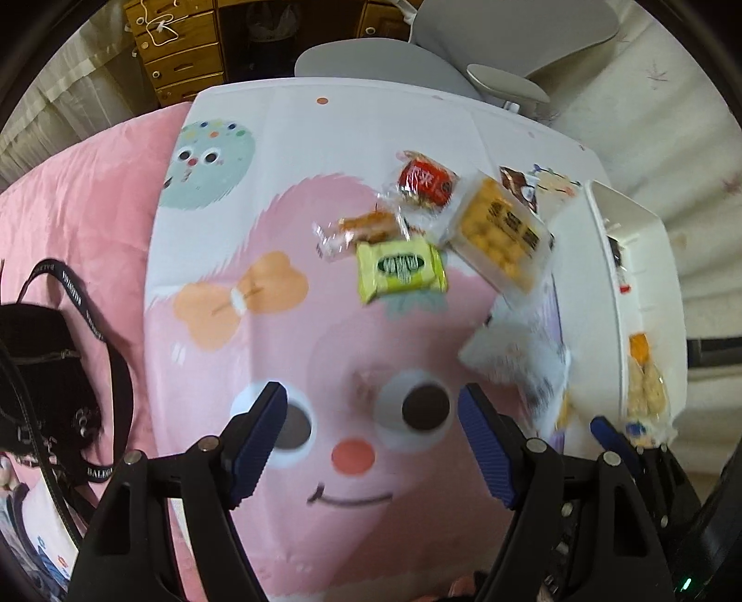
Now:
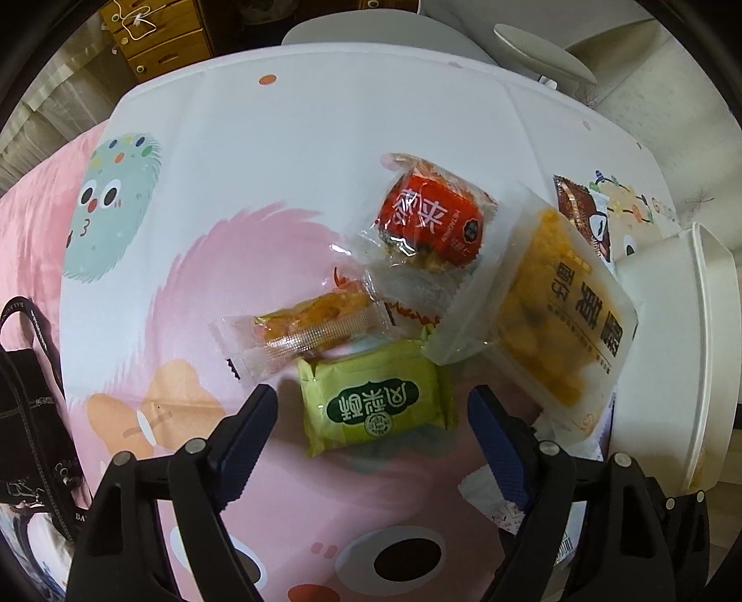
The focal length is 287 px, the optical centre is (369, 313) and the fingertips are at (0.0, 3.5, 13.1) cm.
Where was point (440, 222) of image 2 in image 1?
[430, 182]
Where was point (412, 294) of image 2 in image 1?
[416, 219]
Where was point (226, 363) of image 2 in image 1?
[314, 248]
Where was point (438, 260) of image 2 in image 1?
[429, 200]
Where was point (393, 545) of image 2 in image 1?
[415, 389]
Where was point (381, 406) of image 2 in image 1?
[405, 267]
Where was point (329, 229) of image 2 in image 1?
[371, 188]
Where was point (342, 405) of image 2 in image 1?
[385, 264]
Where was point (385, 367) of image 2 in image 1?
[406, 247]
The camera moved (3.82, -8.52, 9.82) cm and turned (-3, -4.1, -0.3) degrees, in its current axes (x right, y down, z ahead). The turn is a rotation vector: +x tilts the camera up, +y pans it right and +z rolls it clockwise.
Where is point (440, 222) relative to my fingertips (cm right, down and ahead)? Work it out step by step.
In image 1: (430, 182)
Lens distortion: too large to triangulate
Depth by eye: about 11.1 cm
Right of the camera: about 2.9 cm
Down from the camera: about -3.7 cm
From the fingertips = (right, down, depth) - fingertips = (2.9, -3.7, 11.1) - (0.0, 3.5, 13.1) = (2.9, -7.2, -2.0) cm
Would closing now pinch that exact spot? no
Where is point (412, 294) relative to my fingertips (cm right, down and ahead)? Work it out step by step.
In image 1: (416, 219)
Lens distortion: too large to triangulate
Depth by eye: about 12.8 cm
Right of the camera = (x - centre x) * depth / focal length = (412 - 369) * 12.8 / 287 = 1.9 cm
Down from the camera = (y - centre y) * depth / focal length = (294 - 313) * 12.8 / 287 = -0.8 cm
From the fingertips = (right, down, depth) - fingertips = (1.9, -0.8, 12.8) - (0.0, 3.5, 13.1) = (1.9, -4.3, -0.3) cm
Would closing now pinch that exact spot? no
